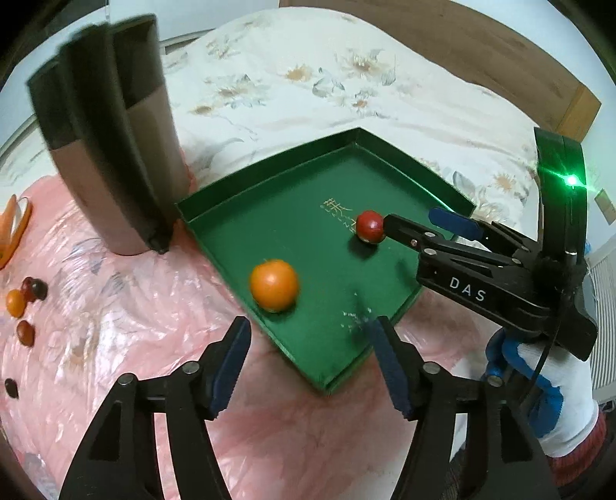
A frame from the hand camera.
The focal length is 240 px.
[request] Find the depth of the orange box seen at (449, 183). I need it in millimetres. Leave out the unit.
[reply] Not visible
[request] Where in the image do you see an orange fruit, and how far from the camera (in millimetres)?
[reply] (274, 285), 166 mm
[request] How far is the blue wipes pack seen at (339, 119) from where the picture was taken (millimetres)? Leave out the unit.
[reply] No blue wipes pack in view
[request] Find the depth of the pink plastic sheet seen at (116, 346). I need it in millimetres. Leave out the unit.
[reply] 149
